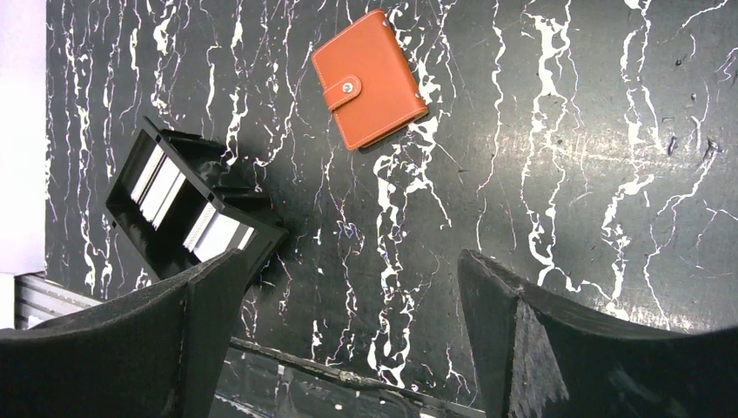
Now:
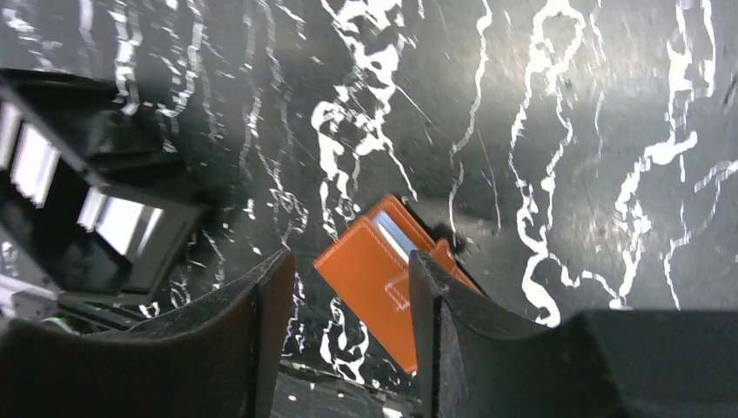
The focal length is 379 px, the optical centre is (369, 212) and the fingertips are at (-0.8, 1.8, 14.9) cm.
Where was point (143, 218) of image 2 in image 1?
[233, 241]
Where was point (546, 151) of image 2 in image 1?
[547, 187]
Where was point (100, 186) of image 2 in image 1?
[220, 207]
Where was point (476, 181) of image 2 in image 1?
[496, 211]
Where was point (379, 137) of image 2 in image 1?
[423, 179]
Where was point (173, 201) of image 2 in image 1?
[265, 224]
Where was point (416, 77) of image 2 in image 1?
[451, 137]
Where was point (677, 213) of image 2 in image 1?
[648, 231]
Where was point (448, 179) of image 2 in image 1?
[475, 210]
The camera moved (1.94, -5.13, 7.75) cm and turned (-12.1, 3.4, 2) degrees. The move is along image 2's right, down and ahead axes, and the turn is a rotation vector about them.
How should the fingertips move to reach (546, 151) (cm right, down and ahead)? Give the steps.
In image 1: (547, 187)
Lens distortion: small
Without the rotation = (547, 187) rotated by (12.1, -3.4, -2) degrees = (524, 100)
Parallax in y = 100 - 151 = -51 px
Pixels from centre = 100 - 212 = -112 px
Depth = (focal length * move down - pixels from centre * move ahead) / parallax = (379 * (-5.13) - (-112) * 7.75) / (-51) = (-1944.27 - (-868)) / (-51) = -1076.27 / (-51) = 21.1 cm
Right of the camera ~ 9.9 cm
Down from the camera ~ -3.5 cm
From the fingertips = (right, down, depth) - fingertips = (9.9, -3.5, 21.1) - (-0.8, 1.8, 14.9) = (10.7, -5.3, 6.2) cm
Is that point where the fingertips would close? no
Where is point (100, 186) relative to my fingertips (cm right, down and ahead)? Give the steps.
In image 1: (220, 207)
Lens distortion: small
Without the rotation = (220, 207) rotated by (12.1, -3.4, -2) degrees = (188, 130)
Parallax in x = 188 - 100 = 88 px
Pixels from centre = 188 - 369 = -181 px
Depth = (focal length * move right - pixels from centre * move ahead) / parallax = (379 * 1.94 - (-181) * 7.75) / 88 = (735.26 - (-1402.75)) / 88 = 2138.01 / 88 = 24.3 cm
Right of the camera ~ -17.5 cm
Down from the camera ~ -1.7 cm
From the fingertips = (right, down, depth) - fingertips = (-17.5, -1.7, 24.3) - (-0.8, 1.8, 14.9) = (-16.7, -3.5, 9.4) cm
Is that point where the fingertips would close? no
